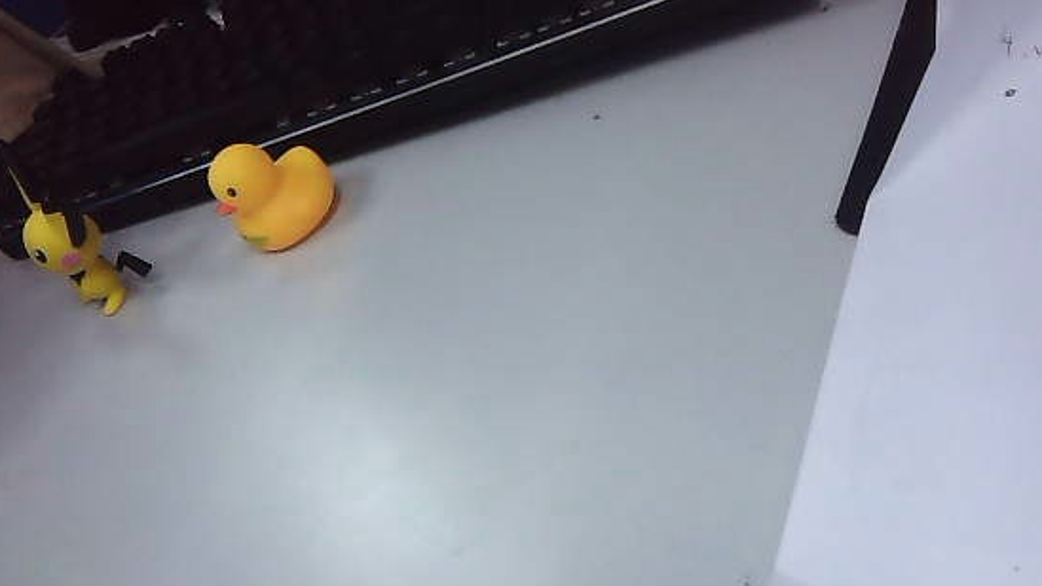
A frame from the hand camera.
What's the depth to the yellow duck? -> 362 millimeters.
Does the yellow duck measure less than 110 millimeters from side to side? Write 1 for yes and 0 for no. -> 1
